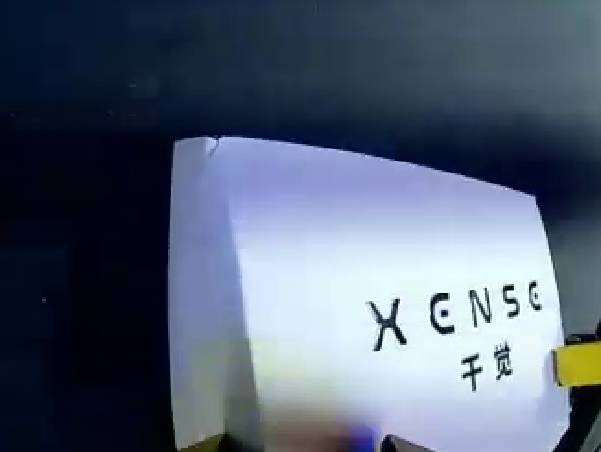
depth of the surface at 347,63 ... 17.2 centimeters
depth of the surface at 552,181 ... 29.4 centimeters
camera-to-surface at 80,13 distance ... 11.2 centimeters
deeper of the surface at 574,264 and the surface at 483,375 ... the surface at 574,264
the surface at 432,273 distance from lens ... 12.9 centimeters
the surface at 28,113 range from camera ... 11.1 centimeters
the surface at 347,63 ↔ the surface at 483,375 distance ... 14.8 centimeters
